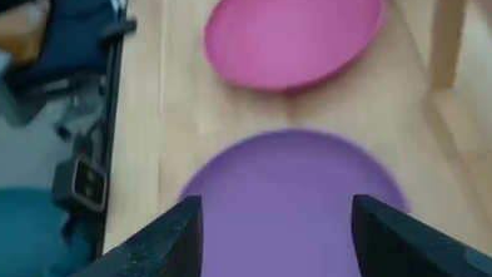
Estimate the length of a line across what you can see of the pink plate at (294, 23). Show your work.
Physical span ≈ 19.3 cm
Edge pixels: (206, 46), (383, 1)
Span in the image = √((383 - 206)² + (46 - 1)²) = 183 px
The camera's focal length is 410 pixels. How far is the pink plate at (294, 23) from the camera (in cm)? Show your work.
Depth = focal length × physical span / span in the image = 410 × 19.3 / 183 = 43.2 cm
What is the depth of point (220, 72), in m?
0.429
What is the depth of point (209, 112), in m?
0.433
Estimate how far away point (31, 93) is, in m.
1.139
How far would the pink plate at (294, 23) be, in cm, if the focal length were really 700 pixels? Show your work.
Depth = focal length × physical span / span in the image = 700 × 19.3 / 183 = 73.8 cm
